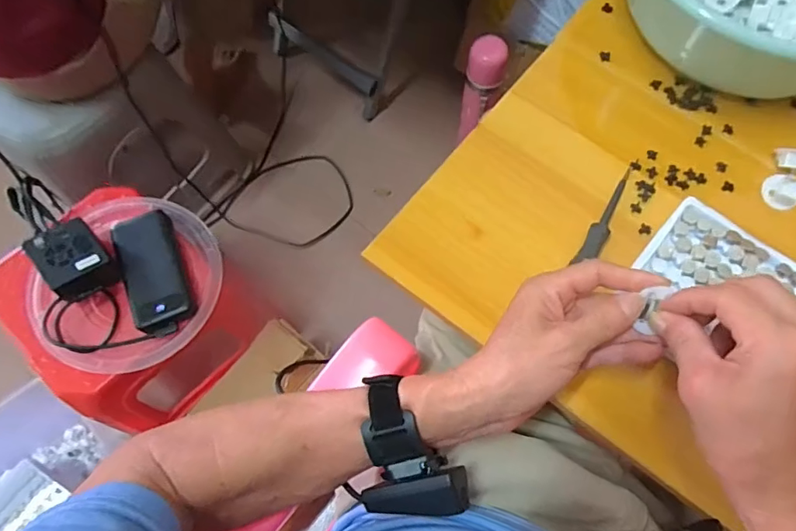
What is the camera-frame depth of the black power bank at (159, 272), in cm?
64.1
